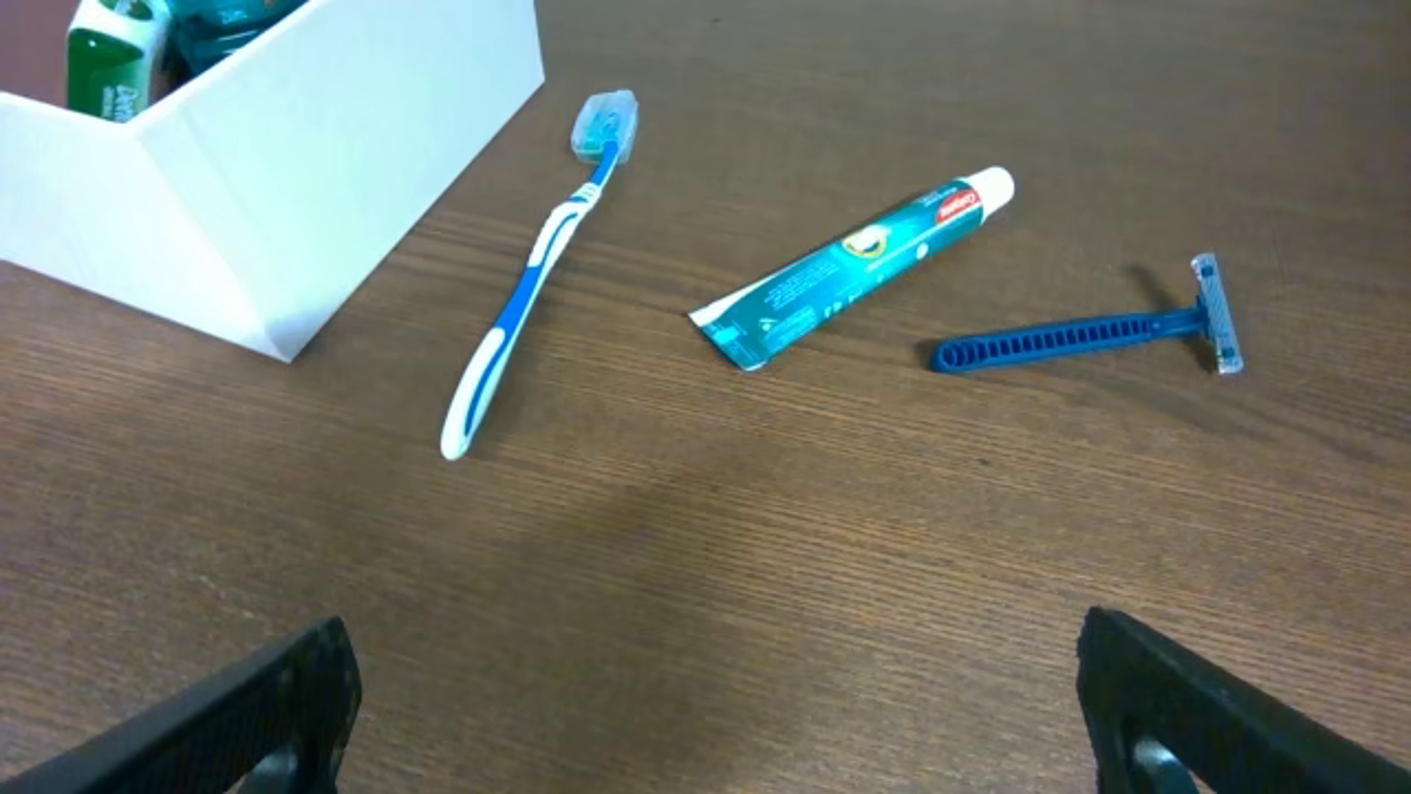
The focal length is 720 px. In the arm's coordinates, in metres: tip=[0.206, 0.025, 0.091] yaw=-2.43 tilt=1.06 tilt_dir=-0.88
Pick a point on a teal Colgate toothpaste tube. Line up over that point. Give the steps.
Teal Colgate toothpaste tube: at (761, 318)
Where the gripper would land: (678, 777)
Error right in the picture ≈ 0.025 m
Error up in the picture ≈ 0.144 m
Picture right, in the arm's axes = (cos(yaw), sin(yaw)) = (cos(-2.43), sin(-2.43)) = (-0.757, -0.653)
Picture up, in the arm's axes = (-sin(yaw), cos(yaw)) = (0.653, -0.757)
Move = error right · picture right + error up · picture up = 0.025 · (-0.757, -0.653) + 0.144 · (0.653, -0.757) = (0.075, -0.125) m
Goal = tip + move = (0.206, 0.025) + (0.075, -0.125) = (0.281, -0.100) m
Distance to move = √(0.075² + (-0.125)²) = 0.146 m
Lined up to begin with (within 0.02 m)? 0.146 ≥ 0.02, so no
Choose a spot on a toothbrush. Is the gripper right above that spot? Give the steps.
Toothbrush: at (605, 129)
Where the gripper would land: (678, 777)
Error right in the picture ≈ -0.040 m
Error up in the picture ≈ 0.251 m
Picture right, in the arm's axes = (cos(yaw), sin(yaw)) = (cos(-2.43), sin(-2.43)) = (-0.757, -0.653)
Picture up, in the arm's axes = (-sin(yaw), cos(yaw)) = (0.653, -0.757)
Move = error right · picture right + error up · picture up = -0.040 · (-0.757, -0.653) + 0.251 · (0.653, -0.757) = (0.194, -0.164) m
Goal = tip + move = (0.206, 0.025) + (0.194, -0.164) = (0.400, -0.139) m
Distance to move = √(0.194² + (-0.164)²) = 0.254 m
Lined up (within 0.02 m)? 0.254 ≥ 0.02, so no
